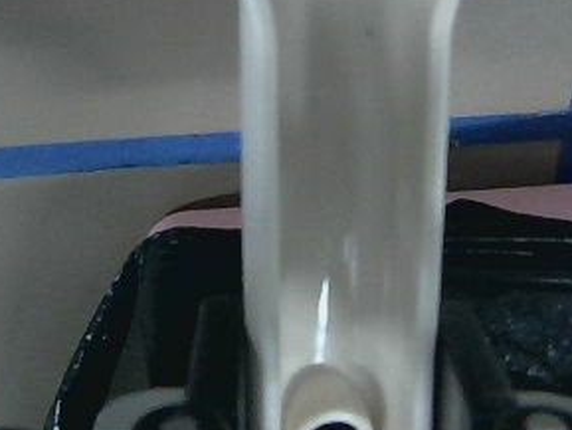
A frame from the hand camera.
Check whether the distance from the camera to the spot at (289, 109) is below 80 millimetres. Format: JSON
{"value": false}
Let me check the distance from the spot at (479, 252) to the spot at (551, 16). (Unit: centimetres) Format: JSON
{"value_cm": 6.3}
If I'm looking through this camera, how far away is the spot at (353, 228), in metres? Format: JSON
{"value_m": 0.152}
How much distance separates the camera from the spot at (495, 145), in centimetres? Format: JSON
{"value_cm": 24.5}
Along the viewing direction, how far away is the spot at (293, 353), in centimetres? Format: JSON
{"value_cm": 15.3}
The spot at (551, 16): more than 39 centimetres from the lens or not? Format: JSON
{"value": false}
